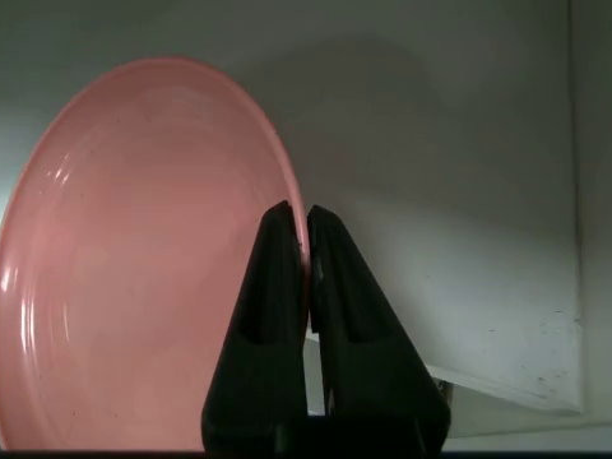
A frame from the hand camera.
[request] Which one is more distant from the lens: the point at (134, 366) or the point at (253, 148)?
[reply] The point at (134, 366)
[request] distance camera the plate near (133, 255)
Give it in inches.
[reply] 6.9 inches
[request] The point at (179, 416) is how far from the camera? Give it in inches.
[reply] 6.1 inches
[request] I want to know how far the point at (59, 344) is from the camera. Give it in inches.
[reply] 7.3 inches
[request] What distance separates the point at (47, 171) from the camera? Give it in inches.
[reply] 7.3 inches
[request] How far does the point at (8, 381) lie from the point of view of this shot? Give it in inches.
[reply] 7.1 inches
[request] Estimate how far from the lens the point at (222, 300) is. Give it in inches.
[reply] 6.0 inches
[request] how far between the plate near (133, 255) and the point at (222, 300)
Give it in inches.
[reply] 2.1 inches
